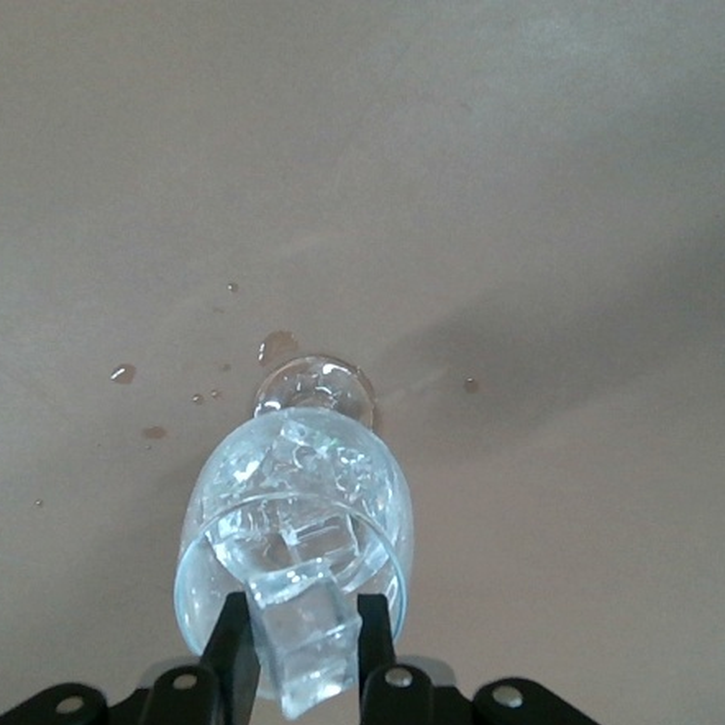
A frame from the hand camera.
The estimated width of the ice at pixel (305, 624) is 24mm.
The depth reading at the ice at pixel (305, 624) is 143mm.
